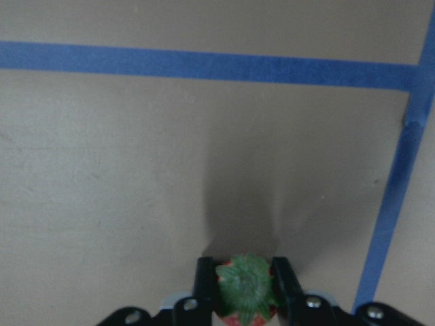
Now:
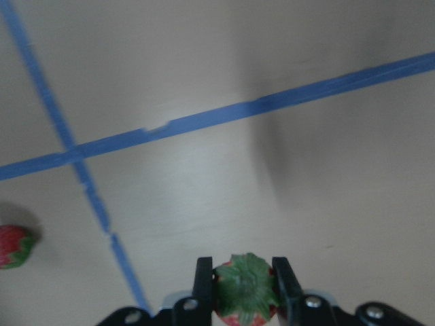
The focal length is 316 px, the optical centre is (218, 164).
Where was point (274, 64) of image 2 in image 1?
out of view
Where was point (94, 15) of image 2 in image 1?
out of view
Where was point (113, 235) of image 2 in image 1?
out of view
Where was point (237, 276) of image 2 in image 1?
moved
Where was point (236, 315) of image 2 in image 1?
moved
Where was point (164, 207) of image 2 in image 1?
out of view
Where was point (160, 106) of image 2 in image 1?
out of view
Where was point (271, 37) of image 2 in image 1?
out of view
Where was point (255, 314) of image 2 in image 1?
moved
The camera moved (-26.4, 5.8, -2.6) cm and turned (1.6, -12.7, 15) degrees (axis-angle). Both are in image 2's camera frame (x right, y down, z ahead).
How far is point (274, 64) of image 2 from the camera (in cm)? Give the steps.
In image 1: out of view, so can't triangulate
Estimated depth ≈ 18.3 cm
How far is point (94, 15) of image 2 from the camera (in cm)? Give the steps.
In image 1: out of view, so can't triangulate
Estimated depth ≈ 18.2 cm
